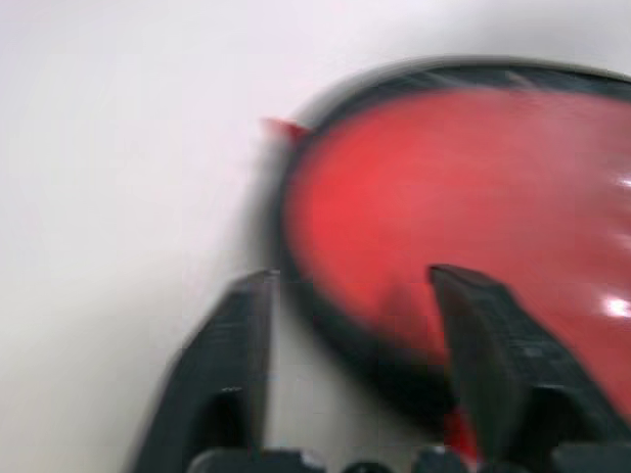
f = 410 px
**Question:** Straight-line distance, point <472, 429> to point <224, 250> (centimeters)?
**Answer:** 9.9 centimeters.

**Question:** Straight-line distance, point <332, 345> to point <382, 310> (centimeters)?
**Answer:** 1.7 centimeters.

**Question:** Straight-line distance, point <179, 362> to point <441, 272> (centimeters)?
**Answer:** 6.4 centimeters.

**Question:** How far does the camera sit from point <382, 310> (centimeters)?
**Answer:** 11.2 centimeters.

